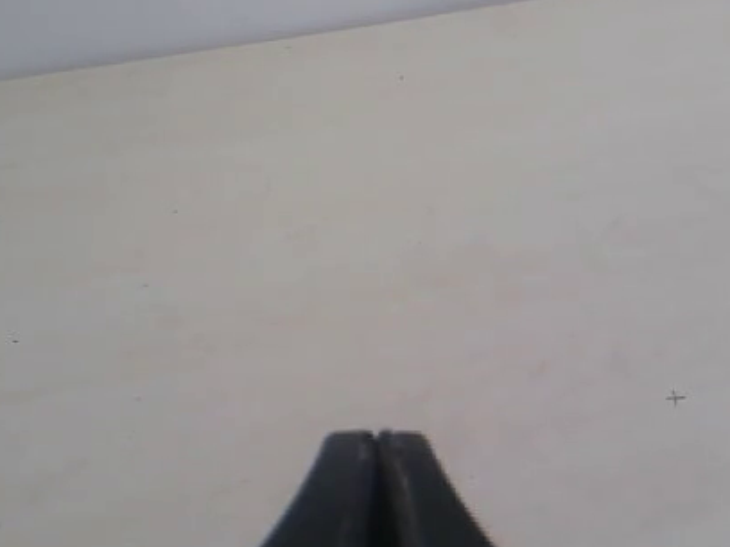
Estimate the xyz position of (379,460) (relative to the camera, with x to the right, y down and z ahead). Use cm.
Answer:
(0.2, 2.2, 10.6)

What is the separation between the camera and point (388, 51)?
0.653 m

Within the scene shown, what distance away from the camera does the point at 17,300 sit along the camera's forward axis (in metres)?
0.474

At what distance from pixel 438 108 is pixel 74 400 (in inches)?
12.23

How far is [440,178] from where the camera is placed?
1.796 feet

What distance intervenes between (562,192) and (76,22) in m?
0.352

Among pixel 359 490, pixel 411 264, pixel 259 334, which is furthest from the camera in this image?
pixel 411 264

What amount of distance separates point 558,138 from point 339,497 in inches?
20.14

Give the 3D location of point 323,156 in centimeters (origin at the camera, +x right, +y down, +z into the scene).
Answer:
(-2.6, -7.5, 56.3)

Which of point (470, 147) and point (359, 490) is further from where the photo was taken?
point (470, 147)

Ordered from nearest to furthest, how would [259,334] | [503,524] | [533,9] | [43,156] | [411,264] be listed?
[503,524] → [259,334] → [411,264] → [43,156] → [533,9]

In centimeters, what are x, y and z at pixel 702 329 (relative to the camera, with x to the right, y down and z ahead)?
(17.6, 2.9, 46.1)

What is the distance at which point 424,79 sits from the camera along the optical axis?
62.6 cm

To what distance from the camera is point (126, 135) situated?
57.8cm

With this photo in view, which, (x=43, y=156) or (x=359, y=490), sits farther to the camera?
(x=43, y=156)

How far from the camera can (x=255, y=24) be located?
655 millimetres

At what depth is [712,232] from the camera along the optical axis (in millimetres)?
514

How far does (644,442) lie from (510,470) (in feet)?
0.217

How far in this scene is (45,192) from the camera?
53.7 cm

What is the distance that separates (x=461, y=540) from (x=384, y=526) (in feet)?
0.037

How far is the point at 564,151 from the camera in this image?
56.7 cm

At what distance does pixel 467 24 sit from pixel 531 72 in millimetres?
80

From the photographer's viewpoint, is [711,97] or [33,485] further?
[711,97]
